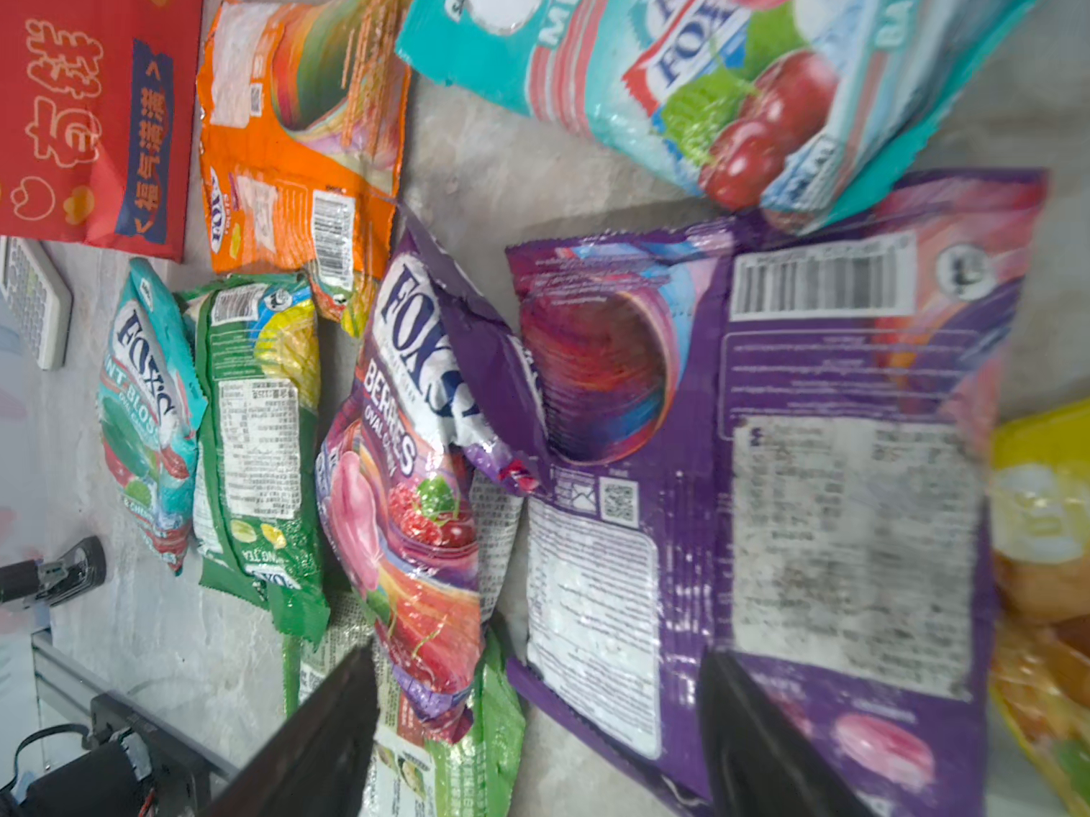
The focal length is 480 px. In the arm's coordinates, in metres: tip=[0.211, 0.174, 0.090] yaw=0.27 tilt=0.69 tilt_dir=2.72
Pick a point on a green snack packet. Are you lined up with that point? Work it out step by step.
Green snack packet: at (251, 316)
Where the gripper would land, going straight down: (625, 586)
Offset right in the image ≈ -0.176 m
Offset up in the image ≈ 0.080 m
Image right, in the arm's axes = (cos(yaw), sin(yaw)) = (cos(0.27), sin(0.27)) = (0.964, 0.267)
Image up, in the arm's axes = (-sin(yaw), cos(yaw)) = (-0.267, 0.964)
Move = offset right × image right + offset up × image up = -0.176 × (0.964, 0.267) + 0.080 × (-0.267, 0.964) = (-0.191, 0.030) m
Target = tip + move = (0.211, 0.174) + (-0.191, 0.030) = (0.020, 0.204) m
Length of the move = √((-0.191)² + 0.030²) = 0.193 m
Lined up (within 0.02 m)? 0.193 ≥ 0.02, so no
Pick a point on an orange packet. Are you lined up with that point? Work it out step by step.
Orange packet: at (303, 80)
Where the gripper would land, going straight down: (625, 586)
Offset right in the image ≈ -0.131 m
Offset up in the image ≈ 0.163 m
Image right, in the arm's axes = (cos(yaw), sin(yaw)) = (cos(0.27), sin(0.27)) = (0.964, 0.267)
Image up, in the arm's axes = (-sin(yaw), cos(yaw)) = (-0.267, 0.964)
Move = offset right × image right + offset up × image up = -0.131 × (0.964, 0.267) + 0.163 × (-0.267, 0.964) = (-0.170, 0.122) m
Target = tip + move = (0.211, 0.174) + (-0.170, 0.122) = (0.041, 0.296) m
Length of the move = √((-0.170)² + 0.122²) = 0.209 m
Lined up (within 0.02 m)? 0.209 ≥ 0.02, so no
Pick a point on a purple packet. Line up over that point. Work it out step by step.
Purple packet: at (769, 376)
Where the gripper would land, going straight down: (625, 586)
Offset right in the image ≈ 0.036 m
Offset up in the image ≈ 0.054 m
Image right, in the arm's axes = (cos(yaw), sin(yaw)) = (cos(0.27), sin(0.27)) = (0.964, 0.267)
Image up, in the arm's axes = (-sin(yaw), cos(yaw)) = (-0.267, 0.964)
Move = offset right × image right + offset up × image up = 0.036 × (0.964, 0.267) + 0.054 × (-0.267, 0.964) = (0.020, 0.062) m
Target = tip + move = (0.211, 0.174) + (0.020, 0.062) = (0.231, 0.236) m
Length of the move = √(0.020² + 0.062²) = 0.065 m
Lined up already (within 0.02 m)? 0.065 ≥ 0.02, so no
